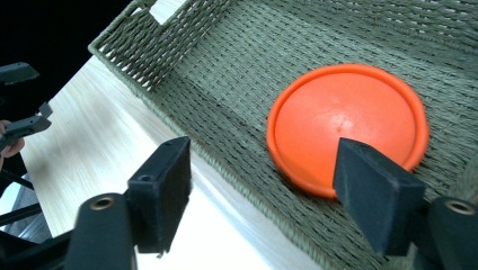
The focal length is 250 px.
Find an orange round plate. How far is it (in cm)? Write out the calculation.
Pixel: (345, 127)
Endpoints: (271, 153), (419, 99)
Apparent size = sqrt((419 - 271)^2 + (153 - 99)^2) = 158 px
Real size: about 14.7 cm
Depth = focal length * real size / apparent size = 250 * 14.7 / 158 = 23.3 cm
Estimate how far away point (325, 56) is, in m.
0.306
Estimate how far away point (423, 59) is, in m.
0.261
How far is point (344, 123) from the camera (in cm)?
24.2
